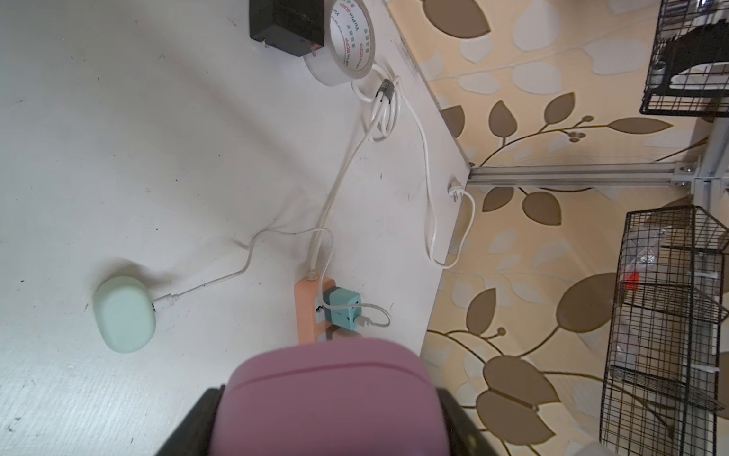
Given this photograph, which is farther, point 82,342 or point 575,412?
point 575,412

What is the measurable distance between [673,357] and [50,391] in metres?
0.78

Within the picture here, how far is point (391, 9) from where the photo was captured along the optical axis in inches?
21.51

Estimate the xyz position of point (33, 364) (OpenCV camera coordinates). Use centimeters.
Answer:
(-25.0, 9.7, 21.2)

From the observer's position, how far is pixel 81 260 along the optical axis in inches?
9.07

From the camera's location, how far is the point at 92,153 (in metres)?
0.23

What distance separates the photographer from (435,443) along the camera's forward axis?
0.07 metres

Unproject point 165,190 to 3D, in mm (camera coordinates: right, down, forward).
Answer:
(-187, -33, 276)

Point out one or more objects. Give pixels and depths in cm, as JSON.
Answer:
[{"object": "pink case", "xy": [332, 429], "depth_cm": 6.7}]

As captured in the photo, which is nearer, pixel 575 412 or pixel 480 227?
pixel 575 412

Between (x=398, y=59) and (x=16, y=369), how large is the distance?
0.60 meters

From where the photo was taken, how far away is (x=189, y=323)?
0.998 ft

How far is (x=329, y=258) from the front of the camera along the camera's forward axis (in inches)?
18.16

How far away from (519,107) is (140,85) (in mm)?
654

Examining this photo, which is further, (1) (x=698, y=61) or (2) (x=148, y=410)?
(1) (x=698, y=61)

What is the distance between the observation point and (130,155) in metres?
0.25

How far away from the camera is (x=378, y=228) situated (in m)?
0.55

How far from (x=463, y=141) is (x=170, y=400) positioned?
0.77m
